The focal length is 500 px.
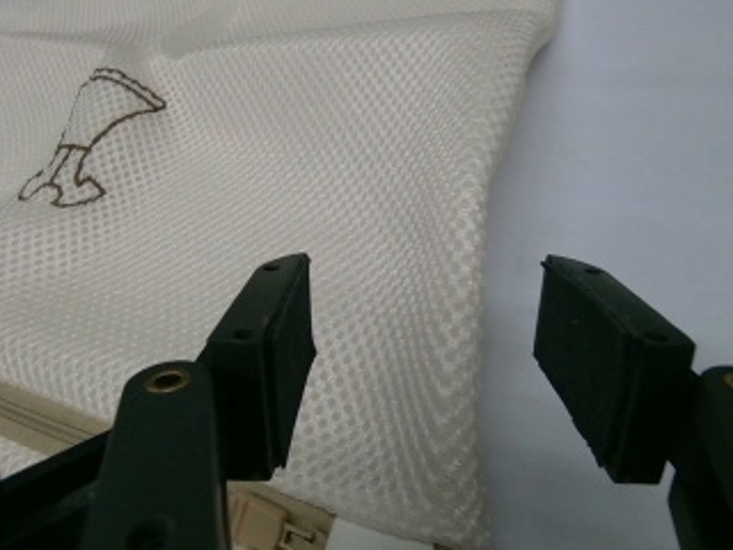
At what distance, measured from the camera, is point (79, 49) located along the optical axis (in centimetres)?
25.0

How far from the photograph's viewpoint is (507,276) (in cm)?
16.2

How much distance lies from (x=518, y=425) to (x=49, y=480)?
0.109 m

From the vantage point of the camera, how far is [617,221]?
0.547 feet

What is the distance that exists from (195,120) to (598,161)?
6.82 inches

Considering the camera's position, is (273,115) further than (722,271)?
Yes

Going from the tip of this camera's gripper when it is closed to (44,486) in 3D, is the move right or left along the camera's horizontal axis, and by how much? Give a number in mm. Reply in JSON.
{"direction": "left", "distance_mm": 53}

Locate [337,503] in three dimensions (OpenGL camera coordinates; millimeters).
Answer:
(-7, -56, -123)

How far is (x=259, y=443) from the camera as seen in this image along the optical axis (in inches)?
2.91

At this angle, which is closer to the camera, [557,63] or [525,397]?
[525,397]

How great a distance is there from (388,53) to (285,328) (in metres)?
0.145

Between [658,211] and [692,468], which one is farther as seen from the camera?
[658,211]

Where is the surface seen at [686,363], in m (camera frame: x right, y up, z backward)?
(0.045, -0.012, -0.069)

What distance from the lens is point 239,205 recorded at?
20.0cm

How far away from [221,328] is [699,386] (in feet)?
0.225

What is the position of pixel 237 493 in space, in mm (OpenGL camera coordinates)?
(-33, -55, -127)

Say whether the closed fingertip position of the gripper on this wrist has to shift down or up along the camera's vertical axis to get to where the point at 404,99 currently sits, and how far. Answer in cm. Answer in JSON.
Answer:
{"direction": "up", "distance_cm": 7.1}

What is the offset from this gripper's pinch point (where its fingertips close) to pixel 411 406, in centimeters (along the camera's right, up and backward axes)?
(-0.1, -2.8, -1.8)

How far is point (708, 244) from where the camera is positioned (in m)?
0.156

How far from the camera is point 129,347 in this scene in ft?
0.535

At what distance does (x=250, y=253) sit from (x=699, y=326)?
0.148 meters

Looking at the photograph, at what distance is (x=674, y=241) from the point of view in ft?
0.520

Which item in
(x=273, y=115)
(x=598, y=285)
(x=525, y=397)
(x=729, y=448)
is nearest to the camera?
(x=729, y=448)

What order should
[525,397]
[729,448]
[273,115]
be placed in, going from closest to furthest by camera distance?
1. [729,448]
2. [525,397]
3. [273,115]

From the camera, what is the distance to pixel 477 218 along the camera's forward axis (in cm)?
13.9

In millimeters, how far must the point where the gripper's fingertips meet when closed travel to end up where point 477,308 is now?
25

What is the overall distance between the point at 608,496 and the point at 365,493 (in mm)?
60
